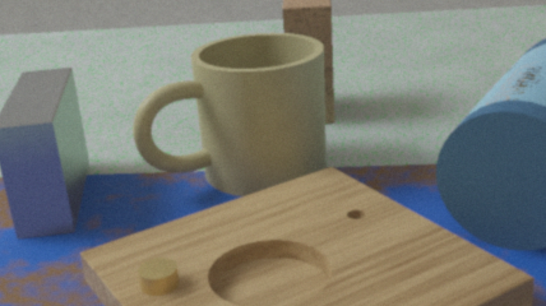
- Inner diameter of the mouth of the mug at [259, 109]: 6.5 centimeters
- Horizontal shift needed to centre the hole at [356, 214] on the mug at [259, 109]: 10.0 centimeters
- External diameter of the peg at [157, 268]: 1.6 centimeters
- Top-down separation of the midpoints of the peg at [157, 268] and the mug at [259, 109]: 14.7 centimeters
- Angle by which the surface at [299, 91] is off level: 89 deg
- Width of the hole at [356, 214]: 0.9 centimeters
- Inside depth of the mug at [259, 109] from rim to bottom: 6.7 centimeters
